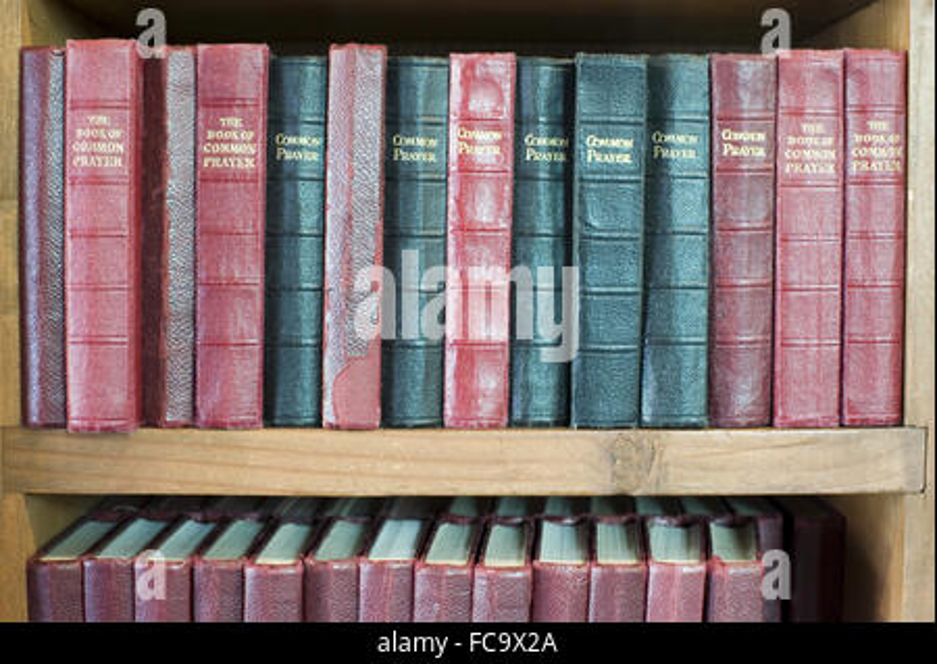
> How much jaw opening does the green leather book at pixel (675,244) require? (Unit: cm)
Around 2.5 centimetres, I'd say.
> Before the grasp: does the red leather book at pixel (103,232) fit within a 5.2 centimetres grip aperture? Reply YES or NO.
YES
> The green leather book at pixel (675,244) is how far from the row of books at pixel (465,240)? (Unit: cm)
8.4 centimetres
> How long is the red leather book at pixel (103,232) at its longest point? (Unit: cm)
I make the red leather book at pixel (103,232) about 15.0 centimetres.
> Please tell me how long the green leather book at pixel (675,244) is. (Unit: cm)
That's around 14.6 centimetres.
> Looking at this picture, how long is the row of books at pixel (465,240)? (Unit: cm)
Around 34.9 centimetres long.
